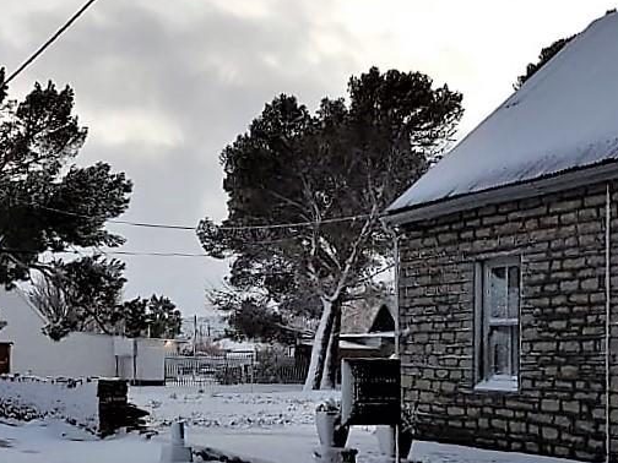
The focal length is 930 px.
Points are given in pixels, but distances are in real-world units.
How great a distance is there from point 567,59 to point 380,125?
16.6m

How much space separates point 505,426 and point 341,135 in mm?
20385

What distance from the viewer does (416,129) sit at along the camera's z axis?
102 feet

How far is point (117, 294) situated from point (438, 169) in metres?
18.6

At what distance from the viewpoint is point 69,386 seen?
15637mm

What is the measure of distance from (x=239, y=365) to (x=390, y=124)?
1850 centimetres

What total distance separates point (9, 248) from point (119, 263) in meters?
3.86

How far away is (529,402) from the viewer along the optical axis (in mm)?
11208

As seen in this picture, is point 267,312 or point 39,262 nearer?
point 39,262

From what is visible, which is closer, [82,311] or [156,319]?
[82,311]

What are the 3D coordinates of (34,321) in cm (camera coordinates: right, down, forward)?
(-1647, 539, 5507)

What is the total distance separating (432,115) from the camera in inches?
1217

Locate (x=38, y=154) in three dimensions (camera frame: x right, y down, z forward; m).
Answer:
(-7.94, -2.23, 27.39)

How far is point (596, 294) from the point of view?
10.5m

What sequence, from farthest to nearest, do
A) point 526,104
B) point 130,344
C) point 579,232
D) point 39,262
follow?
point 130,344 > point 39,262 > point 526,104 > point 579,232

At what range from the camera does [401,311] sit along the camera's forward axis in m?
13.6

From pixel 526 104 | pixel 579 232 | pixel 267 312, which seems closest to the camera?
pixel 579 232

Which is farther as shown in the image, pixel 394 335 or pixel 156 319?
pixel 156 319

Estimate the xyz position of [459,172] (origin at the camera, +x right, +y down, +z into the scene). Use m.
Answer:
(2.01, -0.78, 12.91)

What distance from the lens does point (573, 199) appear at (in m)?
11.0

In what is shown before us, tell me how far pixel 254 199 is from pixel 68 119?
771 cm

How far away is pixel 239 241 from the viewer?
33.1 metres

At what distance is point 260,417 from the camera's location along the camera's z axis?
1905 centimetres
